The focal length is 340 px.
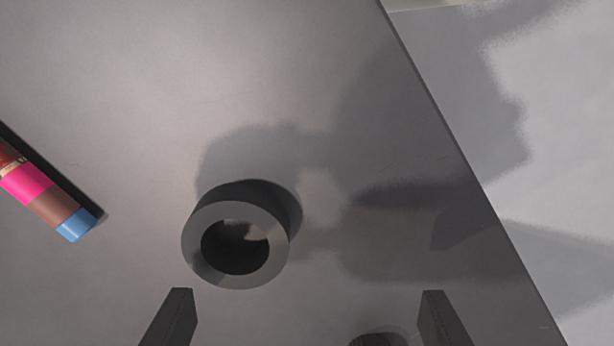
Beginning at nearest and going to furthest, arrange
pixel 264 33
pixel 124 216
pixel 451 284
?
1. pixel 264 33
2. pixel 124 216
3. pixel 451 284

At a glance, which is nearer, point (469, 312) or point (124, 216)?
point (124, 216)

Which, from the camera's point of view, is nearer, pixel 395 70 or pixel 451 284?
pixel 395 70

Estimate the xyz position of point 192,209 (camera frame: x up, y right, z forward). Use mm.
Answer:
(-18, -58, 170)

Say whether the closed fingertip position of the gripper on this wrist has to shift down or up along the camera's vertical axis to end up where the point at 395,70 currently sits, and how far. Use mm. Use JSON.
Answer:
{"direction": "up", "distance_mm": 102}

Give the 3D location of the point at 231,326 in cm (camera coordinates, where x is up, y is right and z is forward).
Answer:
(-9.2, -4.5, 20.2)

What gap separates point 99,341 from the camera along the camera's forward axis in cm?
20.6

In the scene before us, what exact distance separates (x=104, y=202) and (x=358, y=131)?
0.423 feet

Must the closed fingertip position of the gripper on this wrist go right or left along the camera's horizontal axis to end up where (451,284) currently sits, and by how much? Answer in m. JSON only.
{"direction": "right", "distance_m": 0.082}

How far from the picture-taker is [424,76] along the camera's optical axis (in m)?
1.071

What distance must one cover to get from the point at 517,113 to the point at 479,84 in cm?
17.8

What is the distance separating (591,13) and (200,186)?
4.327 feet

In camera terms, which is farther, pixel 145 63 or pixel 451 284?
pixel 451 284

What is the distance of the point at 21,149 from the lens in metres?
0.156

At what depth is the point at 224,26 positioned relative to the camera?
0.446ft

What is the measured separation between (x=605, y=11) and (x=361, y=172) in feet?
4.242

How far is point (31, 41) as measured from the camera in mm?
137

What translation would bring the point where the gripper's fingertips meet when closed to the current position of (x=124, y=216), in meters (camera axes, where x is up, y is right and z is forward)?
(0.037, -0.092, 0.021)

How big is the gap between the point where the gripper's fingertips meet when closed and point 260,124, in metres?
0.083

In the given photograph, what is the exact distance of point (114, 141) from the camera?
0.508 feet

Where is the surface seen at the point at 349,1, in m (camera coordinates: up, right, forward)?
(0.067, 0.017, 0.133)

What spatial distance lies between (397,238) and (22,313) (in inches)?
8.61

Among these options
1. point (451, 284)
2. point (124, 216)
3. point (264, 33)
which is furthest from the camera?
point (451, 284)

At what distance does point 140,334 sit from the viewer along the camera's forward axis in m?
0.204

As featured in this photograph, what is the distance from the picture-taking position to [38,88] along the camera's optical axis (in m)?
0.145

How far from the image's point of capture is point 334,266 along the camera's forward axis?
185 millimetres
